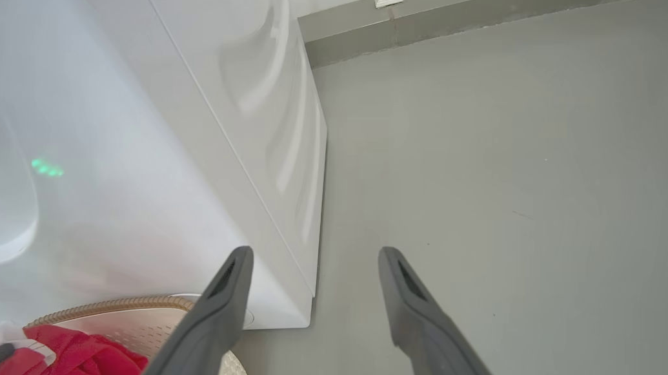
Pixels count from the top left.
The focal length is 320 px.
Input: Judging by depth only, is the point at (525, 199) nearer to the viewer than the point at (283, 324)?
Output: no
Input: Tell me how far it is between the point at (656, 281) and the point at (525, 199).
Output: about 5.5 inches
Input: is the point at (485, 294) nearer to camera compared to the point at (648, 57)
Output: yes
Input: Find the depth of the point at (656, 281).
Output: about 12.0 inches
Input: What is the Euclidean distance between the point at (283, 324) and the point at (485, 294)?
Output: about 8.4 inches
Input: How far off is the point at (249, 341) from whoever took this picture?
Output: about 14.2 inches
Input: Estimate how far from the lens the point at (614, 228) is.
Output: about 13.7 inches
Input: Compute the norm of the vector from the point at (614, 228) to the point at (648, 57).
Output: about 13.2 inches
